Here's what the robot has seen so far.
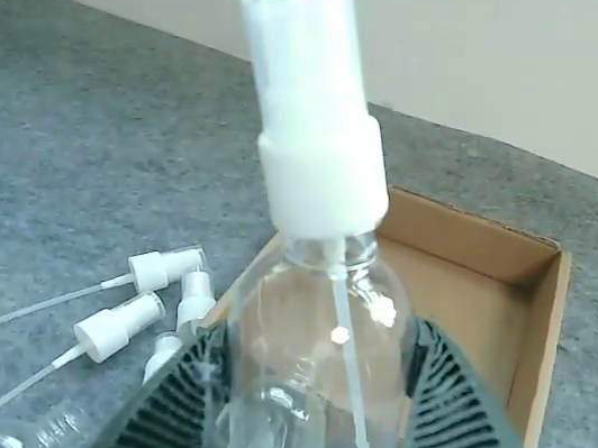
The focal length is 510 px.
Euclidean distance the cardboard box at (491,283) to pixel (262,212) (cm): 16.2
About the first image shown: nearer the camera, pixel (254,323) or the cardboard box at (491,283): pixel (254,323)
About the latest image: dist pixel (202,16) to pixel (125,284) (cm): 35.2
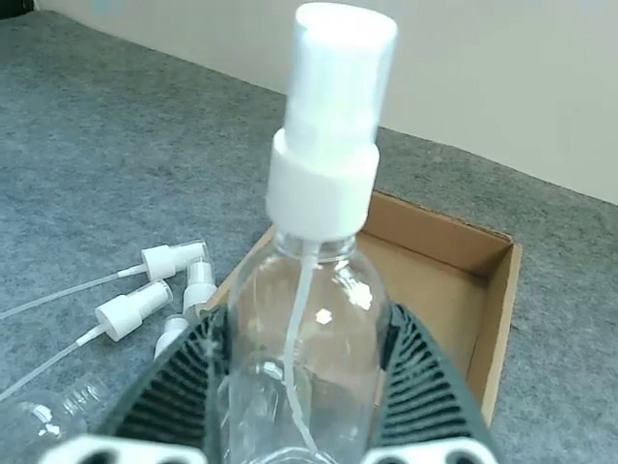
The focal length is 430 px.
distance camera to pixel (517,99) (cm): 41.0
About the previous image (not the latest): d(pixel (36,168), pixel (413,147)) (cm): 29.6
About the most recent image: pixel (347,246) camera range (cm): 10.0
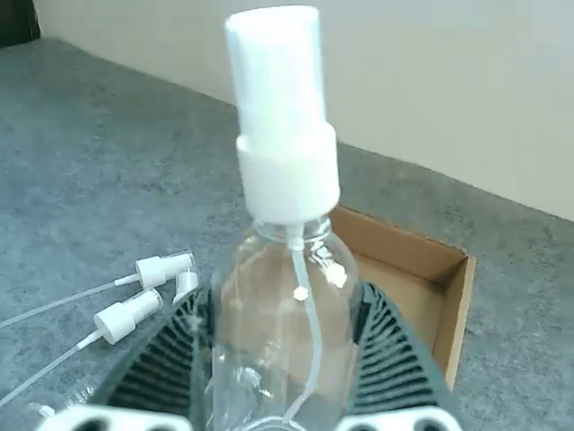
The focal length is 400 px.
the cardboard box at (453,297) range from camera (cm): 29.4
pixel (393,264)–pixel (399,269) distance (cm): 0.7
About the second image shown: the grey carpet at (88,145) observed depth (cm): 40.3
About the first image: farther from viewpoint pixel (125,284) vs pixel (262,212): pixel (262,212)
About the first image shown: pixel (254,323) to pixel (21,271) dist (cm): 25.1
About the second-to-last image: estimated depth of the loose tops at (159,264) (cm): 28.4
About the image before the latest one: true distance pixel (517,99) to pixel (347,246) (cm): 38.0
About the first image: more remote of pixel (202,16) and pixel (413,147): pixel (202,16)
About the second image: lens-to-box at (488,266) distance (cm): 31.5
